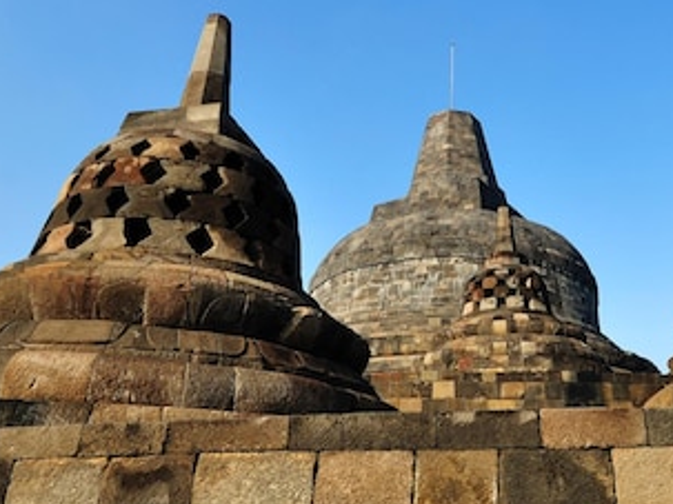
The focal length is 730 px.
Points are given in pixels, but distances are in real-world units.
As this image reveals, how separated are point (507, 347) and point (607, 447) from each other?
10.3 m

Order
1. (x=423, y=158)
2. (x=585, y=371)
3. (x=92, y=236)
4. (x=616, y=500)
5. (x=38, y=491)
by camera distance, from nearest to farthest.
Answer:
(x=616, y=500)
(x=38, y=491)
(x=92, y=236)
(x=585, y=371)
(x=423, y=158)

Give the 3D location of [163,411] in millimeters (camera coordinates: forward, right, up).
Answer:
(4761, -998, -937)

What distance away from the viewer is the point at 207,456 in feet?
11.5

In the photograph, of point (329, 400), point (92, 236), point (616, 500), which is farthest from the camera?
point (92, 236)

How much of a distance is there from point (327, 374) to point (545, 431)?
2664mm

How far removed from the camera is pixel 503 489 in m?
3.05

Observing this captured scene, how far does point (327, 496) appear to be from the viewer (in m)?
3.27

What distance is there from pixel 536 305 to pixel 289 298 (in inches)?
391

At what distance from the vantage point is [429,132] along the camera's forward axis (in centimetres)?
3039

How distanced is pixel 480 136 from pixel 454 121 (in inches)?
51.9

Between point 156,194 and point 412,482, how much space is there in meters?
4.05

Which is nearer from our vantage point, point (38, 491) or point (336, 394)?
point (38, 491)

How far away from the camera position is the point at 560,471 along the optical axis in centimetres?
302

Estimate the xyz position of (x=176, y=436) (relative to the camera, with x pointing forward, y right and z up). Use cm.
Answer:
(362, -70, -82)

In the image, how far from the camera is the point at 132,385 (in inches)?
190

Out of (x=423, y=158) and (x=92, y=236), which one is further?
(x=423, y=158)

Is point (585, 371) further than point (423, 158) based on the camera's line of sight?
No

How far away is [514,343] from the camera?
520 inches

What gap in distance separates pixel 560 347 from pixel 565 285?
11.6m

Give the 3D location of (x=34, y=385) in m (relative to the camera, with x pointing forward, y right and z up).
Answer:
(4.89, -1.77, -0.77)

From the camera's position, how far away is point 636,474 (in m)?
2.94

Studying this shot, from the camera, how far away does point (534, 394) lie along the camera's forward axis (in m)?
9.97
